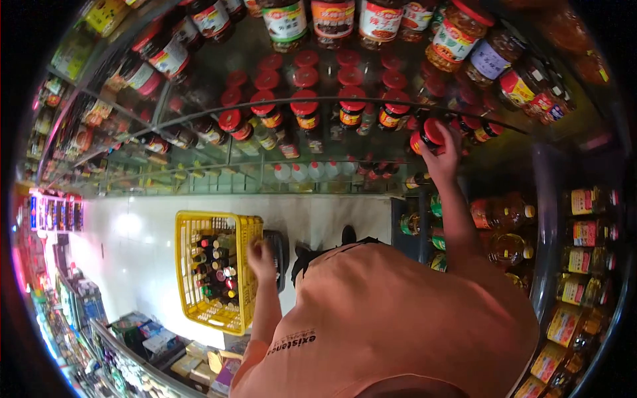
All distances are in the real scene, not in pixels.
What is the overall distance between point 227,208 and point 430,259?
1.530 m

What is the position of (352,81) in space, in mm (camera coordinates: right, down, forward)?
(64, -298, 433)

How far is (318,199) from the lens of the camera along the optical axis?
1.541 metres

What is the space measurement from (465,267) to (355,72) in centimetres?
49.3

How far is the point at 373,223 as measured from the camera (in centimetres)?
152.8

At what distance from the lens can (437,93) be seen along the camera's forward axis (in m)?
0.466

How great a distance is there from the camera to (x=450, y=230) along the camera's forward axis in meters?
0.392

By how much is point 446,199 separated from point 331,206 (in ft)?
3.834

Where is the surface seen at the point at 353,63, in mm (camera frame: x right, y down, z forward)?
(68, -351, 422)

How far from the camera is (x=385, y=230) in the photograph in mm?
1523

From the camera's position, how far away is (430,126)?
1.238 ft

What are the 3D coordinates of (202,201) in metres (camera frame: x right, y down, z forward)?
(-1.100, -0.010, 1.572)

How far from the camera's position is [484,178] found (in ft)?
1.739

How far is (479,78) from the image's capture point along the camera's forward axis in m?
0.219

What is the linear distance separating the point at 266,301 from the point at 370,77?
24.64 inches

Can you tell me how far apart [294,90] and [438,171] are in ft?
1.319

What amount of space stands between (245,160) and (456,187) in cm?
85.5

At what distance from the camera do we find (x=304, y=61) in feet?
1.468
